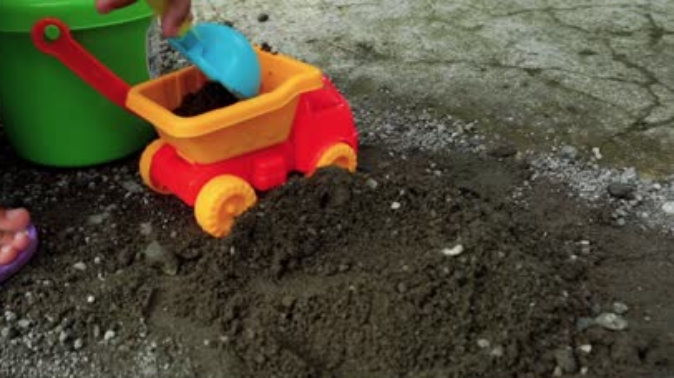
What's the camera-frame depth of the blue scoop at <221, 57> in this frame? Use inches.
It's 31.3 inches away.
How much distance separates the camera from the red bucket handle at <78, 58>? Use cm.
82.7 centimetres from the camera.
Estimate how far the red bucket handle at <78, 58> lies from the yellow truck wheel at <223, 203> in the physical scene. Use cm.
~14.5 centimetres
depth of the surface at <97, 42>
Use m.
It's about 0.864 metres away.
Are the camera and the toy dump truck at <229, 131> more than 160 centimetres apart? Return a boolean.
False
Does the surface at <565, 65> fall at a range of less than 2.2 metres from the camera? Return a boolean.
True
